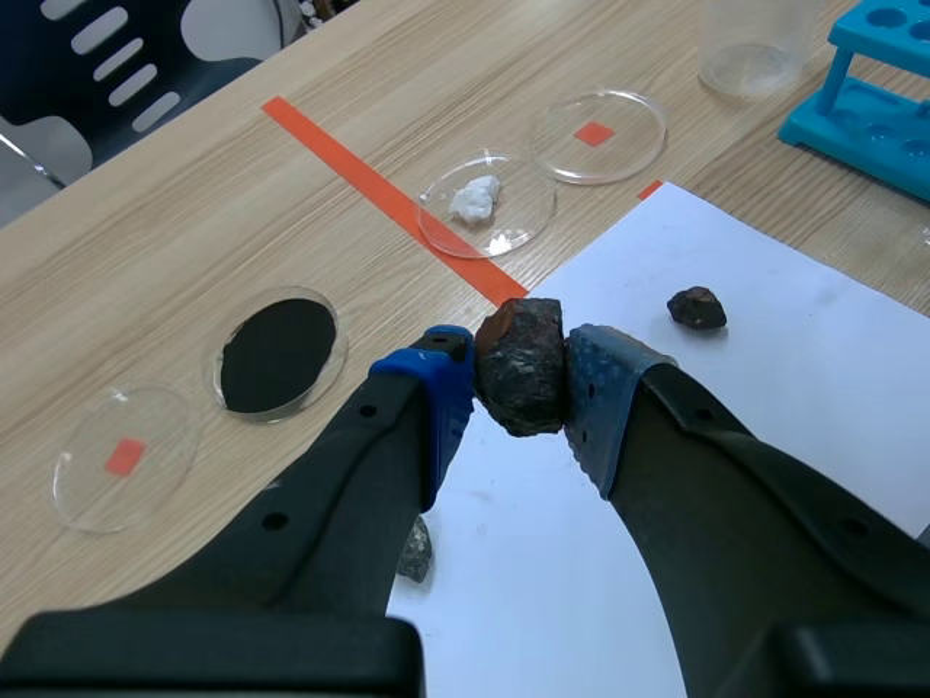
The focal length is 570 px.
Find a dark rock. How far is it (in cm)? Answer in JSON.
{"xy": [518, 342], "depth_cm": 13.5}
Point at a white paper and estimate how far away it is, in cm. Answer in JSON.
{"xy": [538, 602], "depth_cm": 24.8}
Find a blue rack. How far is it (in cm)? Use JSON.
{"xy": [858, 122], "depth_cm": 33.5}
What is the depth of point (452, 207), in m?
0.37
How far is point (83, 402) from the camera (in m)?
0.36
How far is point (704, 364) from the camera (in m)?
0.29
